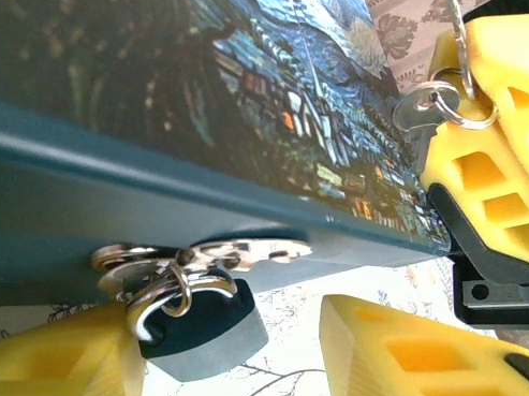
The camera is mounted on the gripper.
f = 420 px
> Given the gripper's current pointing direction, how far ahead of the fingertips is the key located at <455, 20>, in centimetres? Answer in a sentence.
Along where the gripper points, the separation between its tips and the key located at <455, 20> is 2.6 cm.
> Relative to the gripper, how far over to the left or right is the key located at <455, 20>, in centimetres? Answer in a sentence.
To line the gripper up with the key located at <455, 20>, it needs to move 4.8 cm to the right.
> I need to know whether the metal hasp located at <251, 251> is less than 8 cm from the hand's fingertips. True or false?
True.
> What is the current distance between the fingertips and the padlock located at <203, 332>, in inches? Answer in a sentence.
From the fingertips, the distance to the padlock located at <203, 332> comes to 0.7 in.
